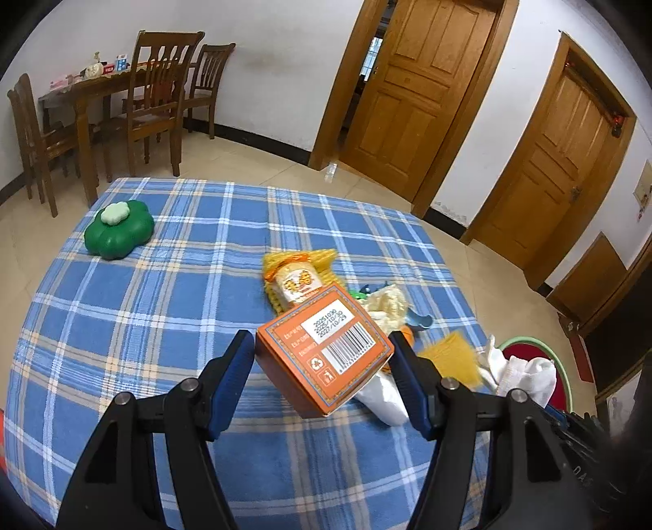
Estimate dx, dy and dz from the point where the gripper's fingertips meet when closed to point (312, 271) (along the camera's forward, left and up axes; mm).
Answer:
(92, 9, 33)

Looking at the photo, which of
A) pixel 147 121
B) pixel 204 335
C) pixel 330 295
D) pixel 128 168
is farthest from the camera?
pixel 128 168

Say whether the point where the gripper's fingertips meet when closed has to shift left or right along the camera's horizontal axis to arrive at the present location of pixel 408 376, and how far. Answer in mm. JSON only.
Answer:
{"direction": "right", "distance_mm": 32}

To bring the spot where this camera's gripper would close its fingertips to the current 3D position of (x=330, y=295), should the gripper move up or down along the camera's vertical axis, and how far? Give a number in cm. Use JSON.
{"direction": "up", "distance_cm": 2.4}

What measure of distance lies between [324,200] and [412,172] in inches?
67.98

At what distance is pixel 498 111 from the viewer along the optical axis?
1085mm

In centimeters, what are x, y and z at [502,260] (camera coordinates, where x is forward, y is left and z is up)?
(181.3, -158.6, 8.1)

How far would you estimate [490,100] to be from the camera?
1066mm

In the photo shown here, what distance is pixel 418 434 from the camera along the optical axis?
17.2 cm

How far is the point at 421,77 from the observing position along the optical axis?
137.4 centimetres

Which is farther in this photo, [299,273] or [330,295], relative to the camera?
[299,273]

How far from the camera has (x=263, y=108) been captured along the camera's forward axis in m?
1.667

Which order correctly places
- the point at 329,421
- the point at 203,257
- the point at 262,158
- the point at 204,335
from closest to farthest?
the point at 329,421, the point at 204,335, the point at 203,257, the point at 262,158

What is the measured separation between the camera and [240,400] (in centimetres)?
16.2

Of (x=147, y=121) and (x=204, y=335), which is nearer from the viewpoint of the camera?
(x=204, y=335)

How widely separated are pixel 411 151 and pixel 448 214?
575 millimetres

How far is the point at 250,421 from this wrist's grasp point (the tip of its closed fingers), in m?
0.095

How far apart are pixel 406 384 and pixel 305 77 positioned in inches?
77.52

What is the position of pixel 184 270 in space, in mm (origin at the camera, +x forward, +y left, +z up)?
(228, 141, -1)

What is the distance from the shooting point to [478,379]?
0.514 feet

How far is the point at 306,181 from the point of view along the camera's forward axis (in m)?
1.681

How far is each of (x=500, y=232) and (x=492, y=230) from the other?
9.0 centimetres

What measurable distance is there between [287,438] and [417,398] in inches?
4.94

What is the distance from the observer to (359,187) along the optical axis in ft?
6.054

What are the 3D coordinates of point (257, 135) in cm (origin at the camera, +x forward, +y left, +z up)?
(183.8, 54.8, 112.4)

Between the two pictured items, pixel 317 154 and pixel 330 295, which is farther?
pixel 317 154

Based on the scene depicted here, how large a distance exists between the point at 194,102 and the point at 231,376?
6.988ft
